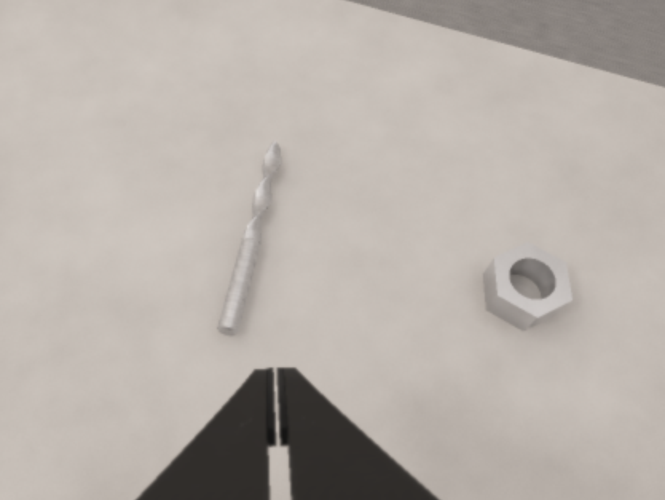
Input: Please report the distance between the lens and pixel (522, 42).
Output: 1655 millimeters
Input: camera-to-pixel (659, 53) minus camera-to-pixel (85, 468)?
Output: 1432 millimeters
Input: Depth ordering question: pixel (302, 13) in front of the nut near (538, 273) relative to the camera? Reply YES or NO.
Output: NO
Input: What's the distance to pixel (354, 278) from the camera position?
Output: 288 millimeters
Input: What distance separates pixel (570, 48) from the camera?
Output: 1656 millimeters
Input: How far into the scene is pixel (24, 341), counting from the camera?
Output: 259 millimeters
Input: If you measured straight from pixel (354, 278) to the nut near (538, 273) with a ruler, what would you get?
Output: 84 millimeters
